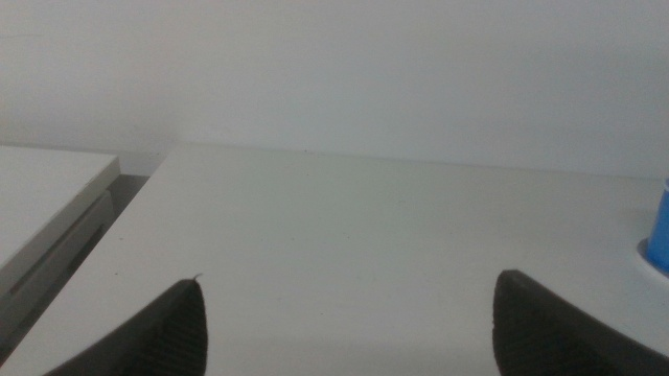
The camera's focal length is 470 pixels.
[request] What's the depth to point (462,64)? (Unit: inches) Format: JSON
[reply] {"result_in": 23.0}
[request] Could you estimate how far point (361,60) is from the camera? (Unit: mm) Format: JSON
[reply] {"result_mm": 583}
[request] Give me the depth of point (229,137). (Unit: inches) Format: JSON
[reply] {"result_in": 25.2}
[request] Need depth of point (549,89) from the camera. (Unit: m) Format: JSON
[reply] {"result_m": 0.599}
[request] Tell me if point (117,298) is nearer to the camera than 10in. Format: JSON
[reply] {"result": false}
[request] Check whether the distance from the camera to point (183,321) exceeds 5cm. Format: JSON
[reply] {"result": true}
